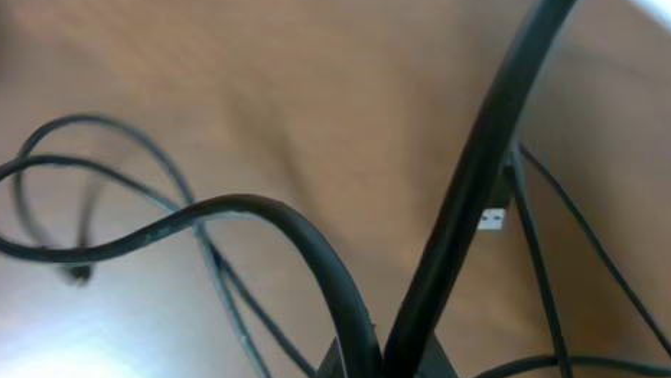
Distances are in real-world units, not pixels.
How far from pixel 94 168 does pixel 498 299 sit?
315 millimetres

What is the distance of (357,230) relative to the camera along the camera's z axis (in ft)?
1.173

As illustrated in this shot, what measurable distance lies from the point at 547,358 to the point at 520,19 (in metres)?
0.296

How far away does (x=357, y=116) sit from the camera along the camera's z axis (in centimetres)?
37.2

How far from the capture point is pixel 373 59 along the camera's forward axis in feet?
1.252

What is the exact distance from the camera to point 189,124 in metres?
0.348

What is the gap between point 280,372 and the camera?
1.091ft

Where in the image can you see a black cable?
(247,214)

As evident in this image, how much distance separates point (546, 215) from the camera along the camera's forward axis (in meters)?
0.388

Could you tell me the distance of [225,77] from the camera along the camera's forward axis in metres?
0.358

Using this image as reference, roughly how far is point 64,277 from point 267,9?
9.48 inches

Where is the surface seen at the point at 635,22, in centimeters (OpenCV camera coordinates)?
(29.8, -16.5, 43.5)

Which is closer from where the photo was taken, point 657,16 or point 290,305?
point 290,305

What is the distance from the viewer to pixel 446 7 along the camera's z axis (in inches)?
15.82

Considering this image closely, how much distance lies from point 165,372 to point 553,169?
342 millimetres

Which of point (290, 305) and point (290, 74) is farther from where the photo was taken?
point (290, 74)

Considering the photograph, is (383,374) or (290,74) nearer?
(383,374)

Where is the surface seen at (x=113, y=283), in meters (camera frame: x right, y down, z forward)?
(-0.147, 0.063, 0.324)
